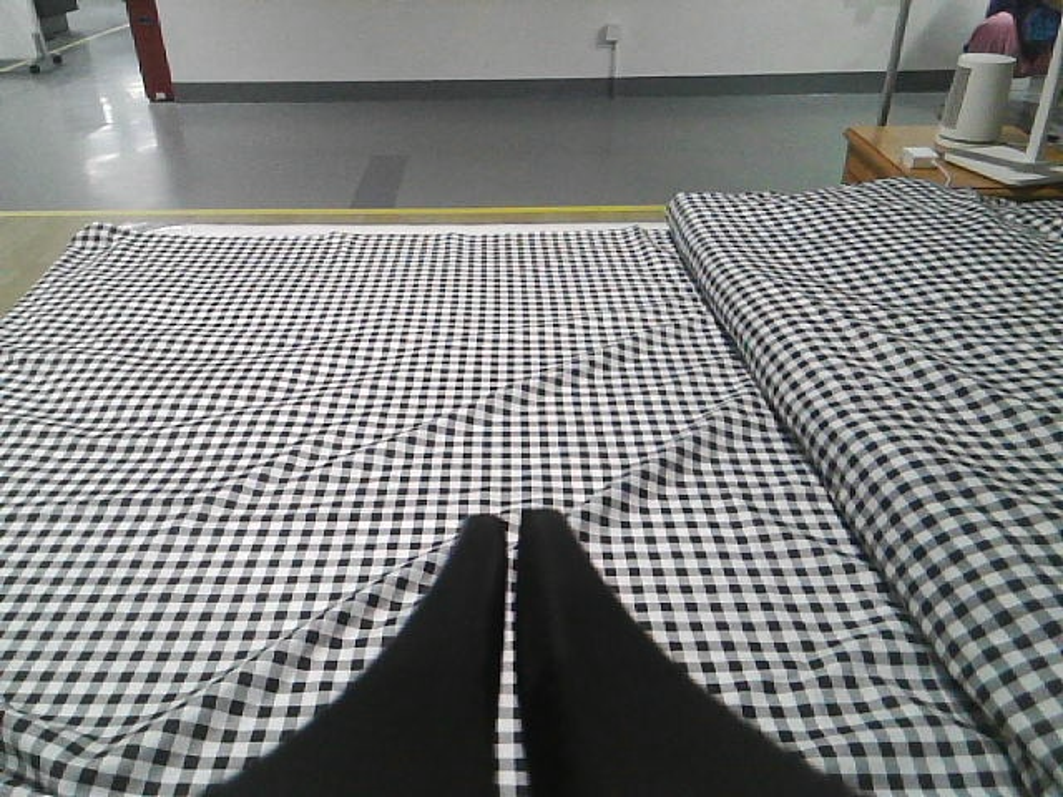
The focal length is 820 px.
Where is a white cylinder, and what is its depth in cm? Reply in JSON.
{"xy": [972, 120], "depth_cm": 183.0}
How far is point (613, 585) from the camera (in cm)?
71.4
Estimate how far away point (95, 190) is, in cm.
357.2
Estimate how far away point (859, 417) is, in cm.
79.7
